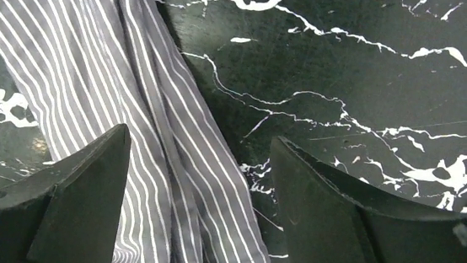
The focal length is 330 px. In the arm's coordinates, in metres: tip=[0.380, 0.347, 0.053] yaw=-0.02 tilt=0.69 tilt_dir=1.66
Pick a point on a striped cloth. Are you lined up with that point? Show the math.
Striped cloth: at (80, 33)
Going straight down, the gripper lands at: (202, 126)
Offset right in the picture ~ -0.065 m
Offset up in the picture ~ 0.050 m
Picture right, in the arm's axes = (cos(yaw), sin(yaw)) = (cos(-0.02), sin(-0.02)) = (1.000, -0.020)
Picture up, in the arm's axes = (-sin(yaw), cos(yaw)) = (0.020, 1.000)
Move = offset right * picture right + offset up * picture up = -0.065 * (1.000, -0.020) + 0.050 * (0.020, 1.000) = (-0.064, 0.051) m
Goal = tip + move = (0.380, 0.347) + (-0.064, 0.051) = (0.316, 0.398) m
Distance to move = sqrt((-0.064)**2 + 0.051**2) = 0.082 m
Lined up (within 0.02 m)? 0.082 >= 0.02, so no
